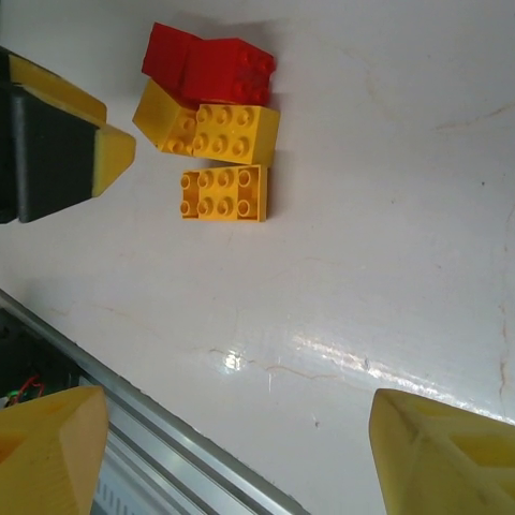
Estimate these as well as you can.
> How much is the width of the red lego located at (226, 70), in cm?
around 3.3 centimeters
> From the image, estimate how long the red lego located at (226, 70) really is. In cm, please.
around 5.0 centimeters
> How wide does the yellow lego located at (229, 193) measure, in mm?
around 30 millimeters
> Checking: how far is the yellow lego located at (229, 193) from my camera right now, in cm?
around 24.5 centimeters
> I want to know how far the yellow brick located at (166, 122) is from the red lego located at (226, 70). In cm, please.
around 5.4 centimeters
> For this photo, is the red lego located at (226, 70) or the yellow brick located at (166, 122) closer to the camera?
the red lego
